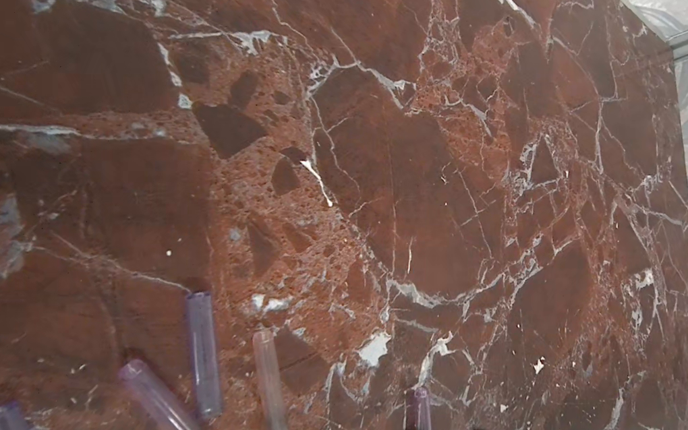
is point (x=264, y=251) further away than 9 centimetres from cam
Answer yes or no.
yes
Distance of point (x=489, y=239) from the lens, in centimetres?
32 centimetres
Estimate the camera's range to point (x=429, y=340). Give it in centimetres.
28 centimetres
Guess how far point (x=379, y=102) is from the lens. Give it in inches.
11 inches
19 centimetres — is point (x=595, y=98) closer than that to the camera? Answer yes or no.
no
